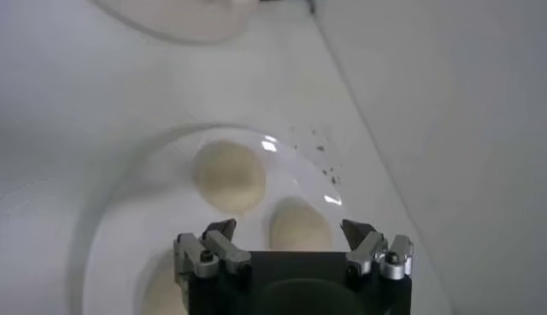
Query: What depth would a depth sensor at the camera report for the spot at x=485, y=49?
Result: 40 cm
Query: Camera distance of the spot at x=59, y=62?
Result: 28 cm
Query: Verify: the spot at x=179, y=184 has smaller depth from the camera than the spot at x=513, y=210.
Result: Yes
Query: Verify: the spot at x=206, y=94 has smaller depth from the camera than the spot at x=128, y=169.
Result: No
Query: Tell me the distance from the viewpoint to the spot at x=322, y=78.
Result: 47 cm
